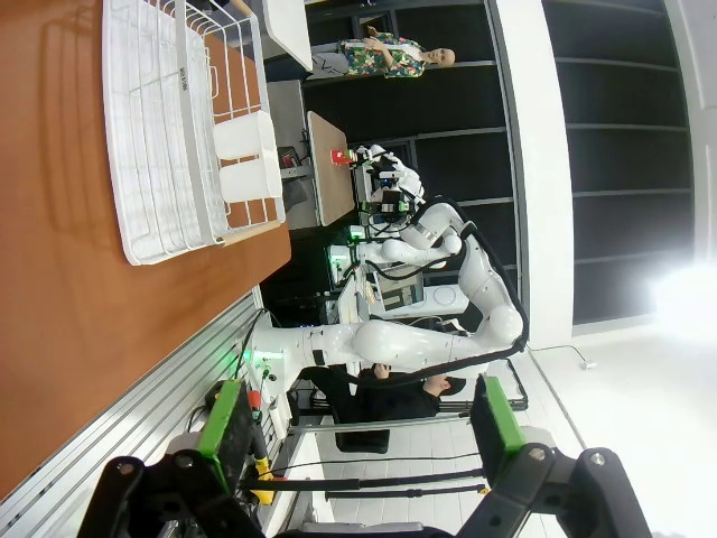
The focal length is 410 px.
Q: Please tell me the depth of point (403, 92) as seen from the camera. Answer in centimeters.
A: About 419.0 cm.
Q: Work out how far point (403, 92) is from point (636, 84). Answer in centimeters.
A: About 285.4 cm.
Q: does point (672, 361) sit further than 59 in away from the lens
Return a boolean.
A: True
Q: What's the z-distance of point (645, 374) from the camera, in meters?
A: About 3.272 m.
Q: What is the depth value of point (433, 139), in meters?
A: About 4.298 m.
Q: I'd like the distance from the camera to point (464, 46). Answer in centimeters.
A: About 400.1 cm.
